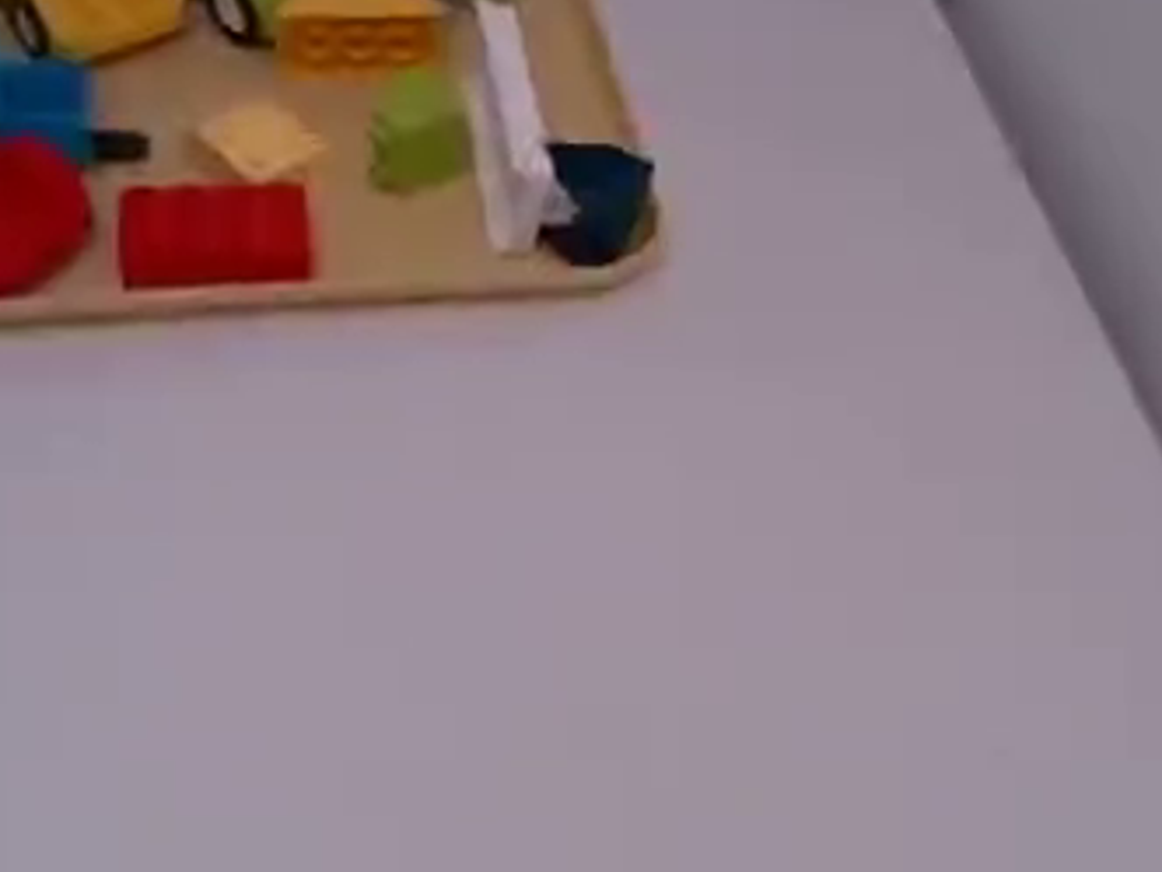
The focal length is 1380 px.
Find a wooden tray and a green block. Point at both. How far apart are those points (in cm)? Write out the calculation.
Wooden tray: pixel (393, 250), depth: about 50.1 cm
Green block: pixel (425, 145), depth: about 50.7 cm
Difference across the image: about 4.1 cm
Depth difference = 50.7 - 50.1 = 0.6 cm
Total distance = sqrt(difference across the image^2 + depth difference^2) = sqrt(4.1^2 + 0.6^2) = 4.1 cm
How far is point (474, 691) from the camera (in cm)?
40.4
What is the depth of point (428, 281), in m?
0.487
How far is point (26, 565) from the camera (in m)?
0.406
